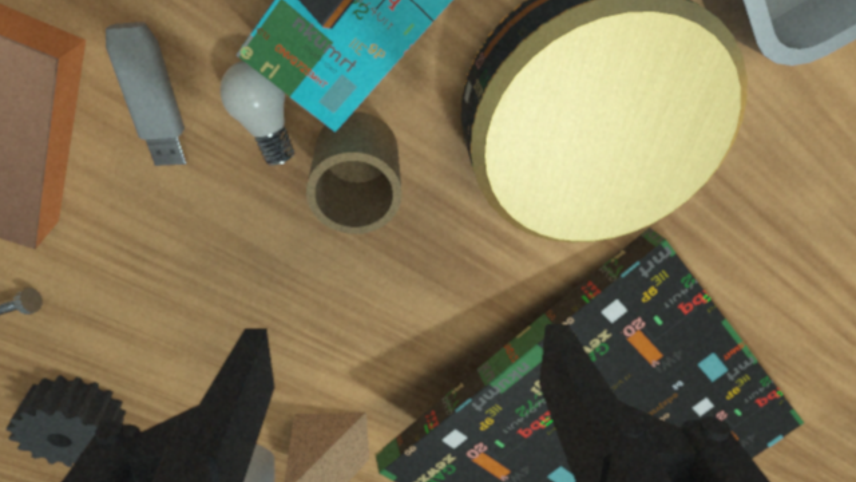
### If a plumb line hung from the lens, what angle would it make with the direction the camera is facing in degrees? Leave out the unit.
37

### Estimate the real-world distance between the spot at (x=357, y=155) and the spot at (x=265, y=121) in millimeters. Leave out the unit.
35

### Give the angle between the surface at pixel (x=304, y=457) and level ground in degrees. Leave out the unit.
90

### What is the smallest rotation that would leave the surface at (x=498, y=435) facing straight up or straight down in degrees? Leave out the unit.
13

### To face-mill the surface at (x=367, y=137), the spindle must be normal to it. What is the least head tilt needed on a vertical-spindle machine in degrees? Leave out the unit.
90

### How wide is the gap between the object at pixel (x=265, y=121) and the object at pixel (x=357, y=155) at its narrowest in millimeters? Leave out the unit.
7

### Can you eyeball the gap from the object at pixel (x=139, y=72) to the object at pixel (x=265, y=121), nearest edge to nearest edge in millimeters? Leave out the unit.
20

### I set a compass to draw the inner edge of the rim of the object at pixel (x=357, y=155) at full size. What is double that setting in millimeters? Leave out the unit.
26

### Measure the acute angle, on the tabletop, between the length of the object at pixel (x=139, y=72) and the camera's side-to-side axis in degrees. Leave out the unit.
89

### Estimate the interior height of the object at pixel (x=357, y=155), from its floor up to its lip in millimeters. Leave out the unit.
30

